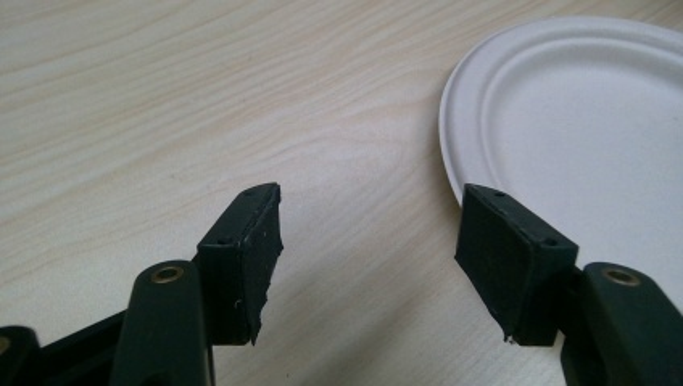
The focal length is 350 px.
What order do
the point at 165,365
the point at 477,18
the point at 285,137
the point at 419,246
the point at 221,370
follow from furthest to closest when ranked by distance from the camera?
the point at 477,18, the point at 285,137, the point at 419,246, the point at 221,370, the point at 165,365

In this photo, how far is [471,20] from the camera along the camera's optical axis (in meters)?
0.198

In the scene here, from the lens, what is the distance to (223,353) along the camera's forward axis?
0.360ft

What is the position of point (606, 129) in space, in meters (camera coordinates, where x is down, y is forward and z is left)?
(-0.030, 0.164, -0.125)

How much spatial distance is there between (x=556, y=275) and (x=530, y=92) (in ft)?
0.440

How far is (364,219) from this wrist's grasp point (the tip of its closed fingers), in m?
0.021

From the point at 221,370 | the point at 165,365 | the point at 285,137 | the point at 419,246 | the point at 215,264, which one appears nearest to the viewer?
the point at 165,365

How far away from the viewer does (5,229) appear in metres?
0.125

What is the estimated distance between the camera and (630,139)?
161 mm

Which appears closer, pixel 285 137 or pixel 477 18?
pixel 285 137

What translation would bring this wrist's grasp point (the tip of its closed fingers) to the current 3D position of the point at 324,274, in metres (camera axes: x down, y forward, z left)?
(0.021, 0.010, 0.016)

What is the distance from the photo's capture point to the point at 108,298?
0.115 metres

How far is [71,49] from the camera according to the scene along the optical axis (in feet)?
0.556

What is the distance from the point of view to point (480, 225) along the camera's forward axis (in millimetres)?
87

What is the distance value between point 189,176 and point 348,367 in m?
0.093

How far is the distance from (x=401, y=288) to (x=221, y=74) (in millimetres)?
128

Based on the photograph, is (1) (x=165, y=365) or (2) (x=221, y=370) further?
(2) (x=221, y=370)

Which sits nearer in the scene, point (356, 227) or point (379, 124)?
point (356, 227)

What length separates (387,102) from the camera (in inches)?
6.46

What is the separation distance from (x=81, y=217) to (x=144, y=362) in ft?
0.350

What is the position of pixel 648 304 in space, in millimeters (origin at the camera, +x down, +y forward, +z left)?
(19, 58, -51)

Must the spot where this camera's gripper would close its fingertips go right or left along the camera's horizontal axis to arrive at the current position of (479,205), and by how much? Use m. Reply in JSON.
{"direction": "right", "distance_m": 0.025}

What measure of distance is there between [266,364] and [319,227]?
49 millimetres

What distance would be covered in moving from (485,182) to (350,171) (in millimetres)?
52

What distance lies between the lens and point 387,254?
128 mm

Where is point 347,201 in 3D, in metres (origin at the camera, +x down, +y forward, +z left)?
(0.003, 0.138, -0.002)

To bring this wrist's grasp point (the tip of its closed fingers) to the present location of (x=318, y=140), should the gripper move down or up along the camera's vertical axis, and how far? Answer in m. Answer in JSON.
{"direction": "up", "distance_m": 0.030}
